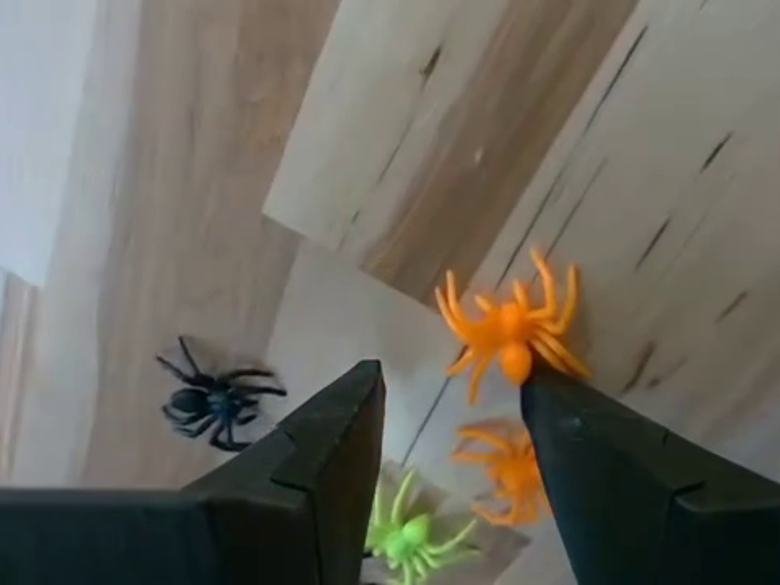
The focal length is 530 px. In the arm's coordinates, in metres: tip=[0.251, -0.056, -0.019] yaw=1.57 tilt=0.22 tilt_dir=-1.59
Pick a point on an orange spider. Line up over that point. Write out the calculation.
Orange spider: at (511, 332)
Going straight down, the gripper lands at: (466, 388)
Gap right in the picture ≈ 0.008 m
Gap up in the picture ≈ 0.015 m
Picture right, in the arm's axes = (cos(yaw), sin(yaw)) = (cos(1.57), sin(1.57)) = (0.001, 1.000)
Picture up, in the arm's axes = (-sin(yaw), cos(yaw)) = (-1.000, 0.001)
Move = gap right × picture right + gap up × picture up = 0.008 × (0.001, 1.000) + 0.015 × (-1.000, 0.001) = (-0.015, 0.008) m
New position = tip + move = (0.251, -0.056) + (-0.015, 0.008) = (0.236, -0.048) m
Length of the move = √((-0.015)² + 0.008²) = 0.017 m
Lined up before the move (within 0.02 m)? 0.017 < 0.02, so yes
